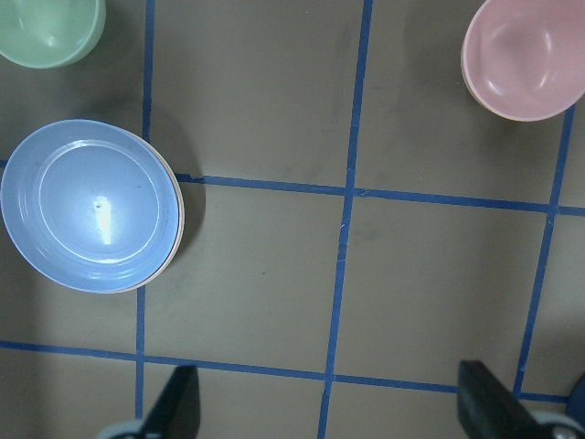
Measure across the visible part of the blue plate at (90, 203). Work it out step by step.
Actual span ≈ 20.2 cm
Edge pixels: (24, 140), (154, 271)
Span in pixels = sqrt((154 - 24)^2 + (271 - 140)^2) = 185 px
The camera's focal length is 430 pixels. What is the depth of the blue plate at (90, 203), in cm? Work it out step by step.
Distance = focal length * actual span / span in pixels = 430 * 20.2 / 185 = 47.0 cm
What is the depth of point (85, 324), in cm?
55.3
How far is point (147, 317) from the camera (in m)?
0.55
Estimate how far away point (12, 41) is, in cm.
46.4
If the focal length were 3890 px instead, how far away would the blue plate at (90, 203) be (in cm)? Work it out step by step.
Distance = focal length * actual span / span in pixels = 3890 * 20.2 / 185 = 424.7 cm
